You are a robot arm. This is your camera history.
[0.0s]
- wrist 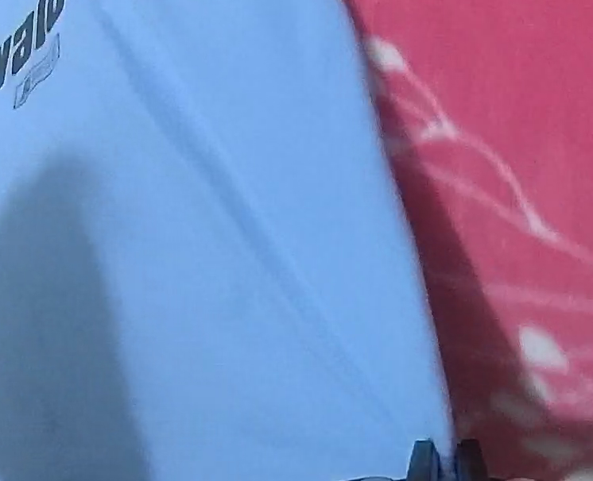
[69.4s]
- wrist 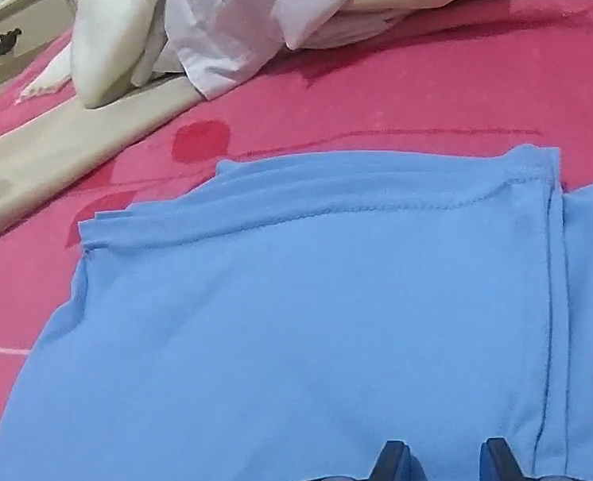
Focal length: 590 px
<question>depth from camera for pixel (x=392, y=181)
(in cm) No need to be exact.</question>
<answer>21 centimeters</answer>
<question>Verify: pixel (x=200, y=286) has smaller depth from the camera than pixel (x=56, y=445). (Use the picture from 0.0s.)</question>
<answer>yep</answer>
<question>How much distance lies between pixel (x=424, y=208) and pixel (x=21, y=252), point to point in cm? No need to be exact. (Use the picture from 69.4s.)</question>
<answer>26 centimeters</answer>
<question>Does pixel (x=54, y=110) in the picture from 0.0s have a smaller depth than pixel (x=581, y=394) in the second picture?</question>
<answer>nope</answer>
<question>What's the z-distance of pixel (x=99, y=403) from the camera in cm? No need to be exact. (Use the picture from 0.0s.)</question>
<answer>21 centimeters</answer>
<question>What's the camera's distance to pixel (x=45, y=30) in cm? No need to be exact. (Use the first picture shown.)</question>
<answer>28 centimeters</answer>
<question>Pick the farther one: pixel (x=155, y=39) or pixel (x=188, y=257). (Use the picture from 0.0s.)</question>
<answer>pixel (x=155, y=39)</answer>
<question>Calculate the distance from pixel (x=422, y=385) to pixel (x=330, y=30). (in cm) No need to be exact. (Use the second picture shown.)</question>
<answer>27 centimeters</answer>
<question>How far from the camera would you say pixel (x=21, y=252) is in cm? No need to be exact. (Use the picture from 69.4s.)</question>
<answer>34 centimeters</answer>
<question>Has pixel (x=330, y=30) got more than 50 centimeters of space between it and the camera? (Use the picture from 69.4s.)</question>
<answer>nope</answer>
